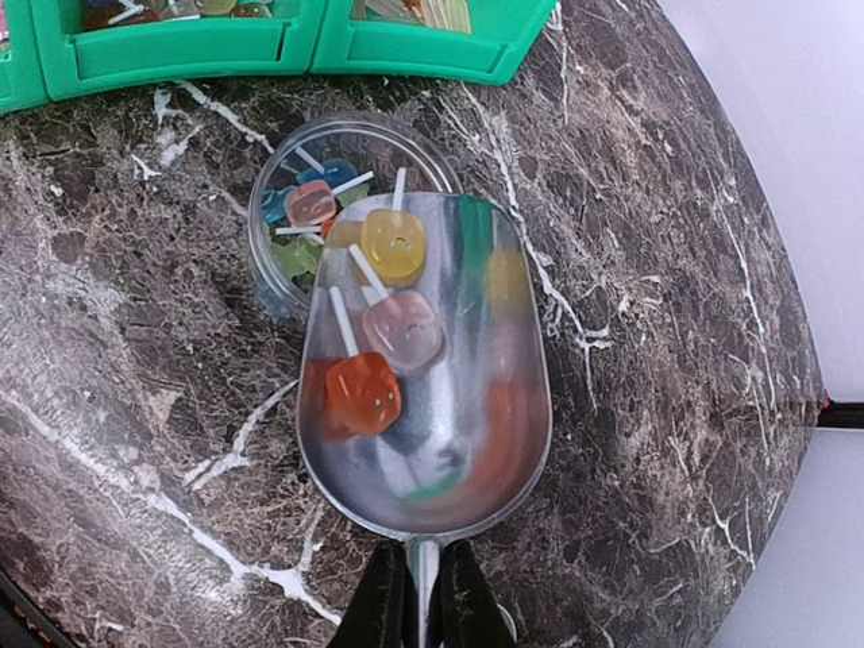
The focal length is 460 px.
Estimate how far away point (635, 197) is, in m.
0.315
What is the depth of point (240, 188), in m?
0.202
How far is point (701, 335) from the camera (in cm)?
33.9
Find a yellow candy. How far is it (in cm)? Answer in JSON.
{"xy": [394, 235], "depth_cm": 12.7}
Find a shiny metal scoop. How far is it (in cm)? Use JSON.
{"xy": [461, 459], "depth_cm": 10.1}
